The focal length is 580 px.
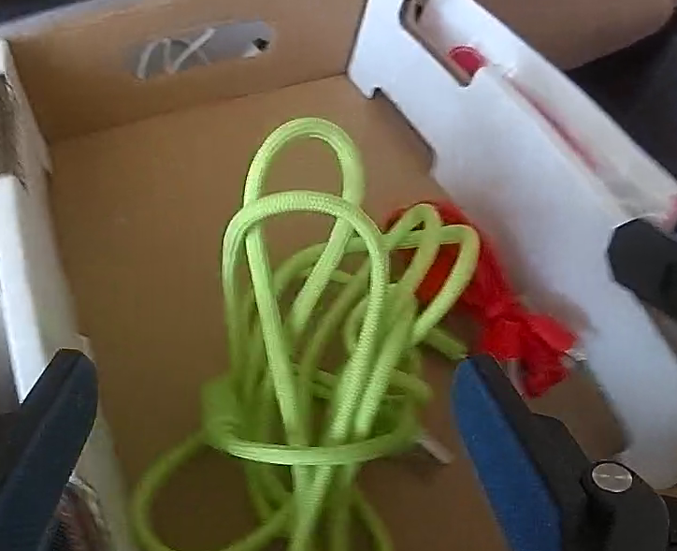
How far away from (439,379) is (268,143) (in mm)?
101

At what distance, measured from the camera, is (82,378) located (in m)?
0.101

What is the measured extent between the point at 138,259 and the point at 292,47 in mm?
125

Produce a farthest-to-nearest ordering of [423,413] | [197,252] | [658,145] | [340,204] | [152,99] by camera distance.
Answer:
[658,145] > [152,99] > [197,252] > [423,413] > [340,204]

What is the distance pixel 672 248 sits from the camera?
12.9cm

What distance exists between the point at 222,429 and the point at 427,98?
165 mm

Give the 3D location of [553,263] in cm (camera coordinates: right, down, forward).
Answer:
(8.0, -0.3, 20.5)

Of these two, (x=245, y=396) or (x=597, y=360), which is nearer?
(x=245, y=396)

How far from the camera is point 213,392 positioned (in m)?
0.167

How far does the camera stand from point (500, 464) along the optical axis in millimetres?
93

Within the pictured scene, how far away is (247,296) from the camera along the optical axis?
0.579ft

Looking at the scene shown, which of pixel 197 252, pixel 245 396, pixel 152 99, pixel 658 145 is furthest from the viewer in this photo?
pixel 658 145

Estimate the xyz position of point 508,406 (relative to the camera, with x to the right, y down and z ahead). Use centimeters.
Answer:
(3.0, 2.3, 9.7)

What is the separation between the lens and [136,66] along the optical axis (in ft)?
0.729

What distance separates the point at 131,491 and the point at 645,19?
3.839 feet

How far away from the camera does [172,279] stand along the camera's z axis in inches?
8.14

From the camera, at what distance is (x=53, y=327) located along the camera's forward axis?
14.2 centimetres

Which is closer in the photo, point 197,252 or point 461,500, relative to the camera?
point 461,500

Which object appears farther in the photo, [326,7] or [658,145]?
[658,145]

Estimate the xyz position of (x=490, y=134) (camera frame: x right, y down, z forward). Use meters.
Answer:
(0.060, -0.053, 0.214)

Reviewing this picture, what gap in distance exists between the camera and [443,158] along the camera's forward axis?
0.799 feet

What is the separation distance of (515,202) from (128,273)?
14.9 centimetres

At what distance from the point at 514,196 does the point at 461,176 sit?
3.1cm
